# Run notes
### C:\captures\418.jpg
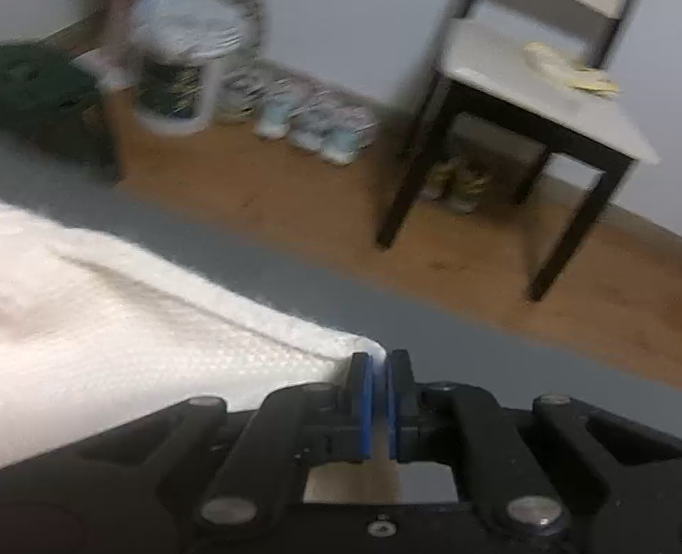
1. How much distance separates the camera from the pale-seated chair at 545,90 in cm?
~79.8cm.
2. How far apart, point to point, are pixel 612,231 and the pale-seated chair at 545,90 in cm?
~70.3cm.
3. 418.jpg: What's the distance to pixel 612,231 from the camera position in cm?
~132.6cm.
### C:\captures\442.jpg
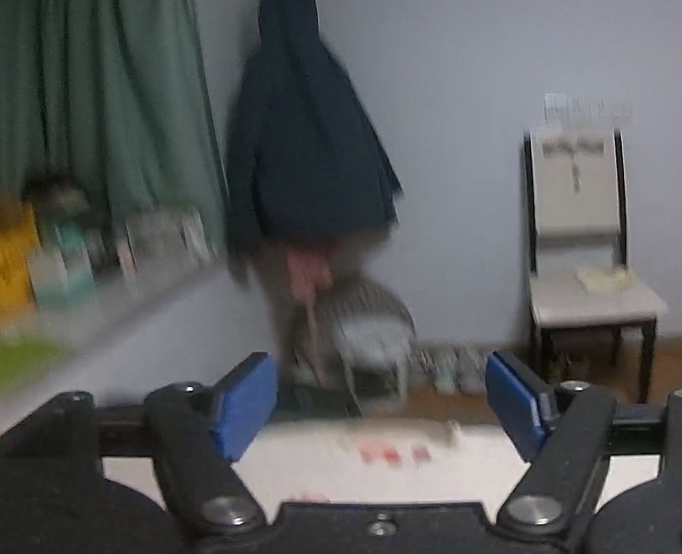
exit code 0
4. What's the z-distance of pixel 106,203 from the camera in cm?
~166.0cm.
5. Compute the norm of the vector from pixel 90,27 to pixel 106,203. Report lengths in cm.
~61.4cm.
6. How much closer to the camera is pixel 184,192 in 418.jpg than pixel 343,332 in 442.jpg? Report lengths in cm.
85.5cm.
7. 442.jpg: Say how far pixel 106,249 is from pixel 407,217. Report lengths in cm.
~109.1cm.
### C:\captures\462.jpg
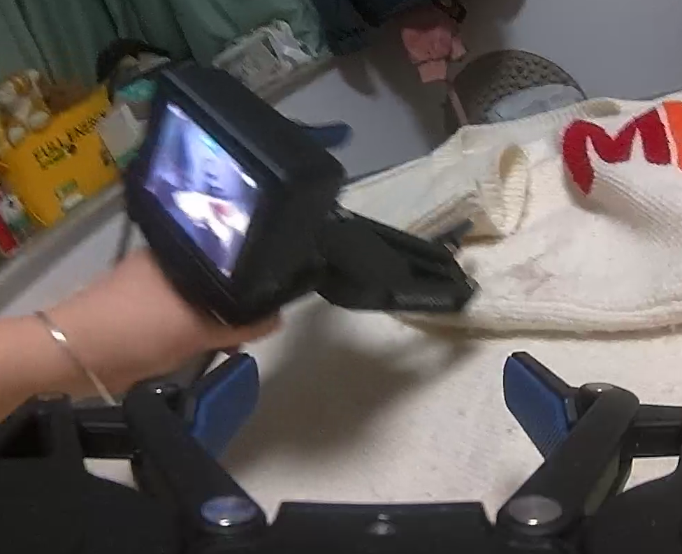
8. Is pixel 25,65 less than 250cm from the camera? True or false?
True.
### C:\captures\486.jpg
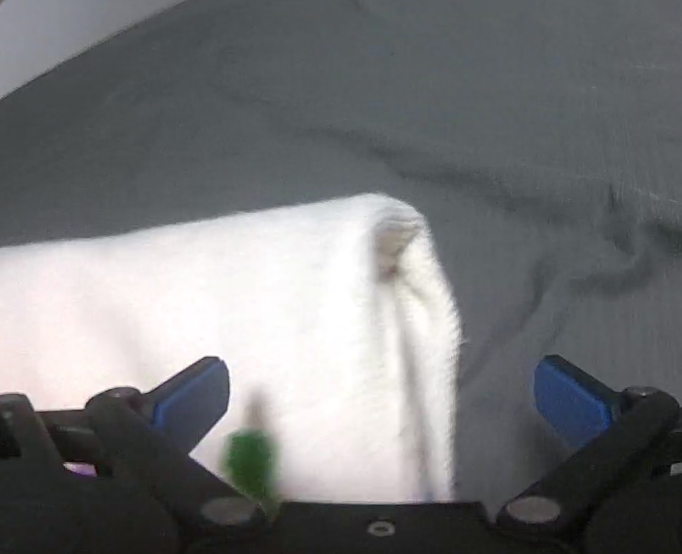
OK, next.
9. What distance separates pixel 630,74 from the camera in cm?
~24.0cm.
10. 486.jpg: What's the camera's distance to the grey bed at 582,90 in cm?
~24.5cm.
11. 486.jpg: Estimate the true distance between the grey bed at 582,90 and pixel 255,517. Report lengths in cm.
~26.9cm.
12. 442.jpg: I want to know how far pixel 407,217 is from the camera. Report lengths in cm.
~193.4cm.
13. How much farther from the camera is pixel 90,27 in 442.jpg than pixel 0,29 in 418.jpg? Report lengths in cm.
55.7cm.
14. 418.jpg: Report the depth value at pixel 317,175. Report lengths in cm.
~111.1cm.
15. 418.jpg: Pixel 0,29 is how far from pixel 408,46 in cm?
~102.5cm.
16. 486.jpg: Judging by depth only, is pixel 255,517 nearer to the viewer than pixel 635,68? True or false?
True.
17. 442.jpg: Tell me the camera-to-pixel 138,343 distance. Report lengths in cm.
~123.8cm.
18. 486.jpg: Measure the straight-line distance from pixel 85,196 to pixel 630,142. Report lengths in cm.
~40.2cm.
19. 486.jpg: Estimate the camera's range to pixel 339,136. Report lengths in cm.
~29.6cm.
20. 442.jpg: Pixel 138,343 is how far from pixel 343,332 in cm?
~78.0cm.
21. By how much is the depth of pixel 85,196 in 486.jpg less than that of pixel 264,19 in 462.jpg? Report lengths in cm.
89.6cm.
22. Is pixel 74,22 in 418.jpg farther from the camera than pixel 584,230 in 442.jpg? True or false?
False.
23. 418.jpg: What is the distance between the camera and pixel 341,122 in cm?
~118.3cm.
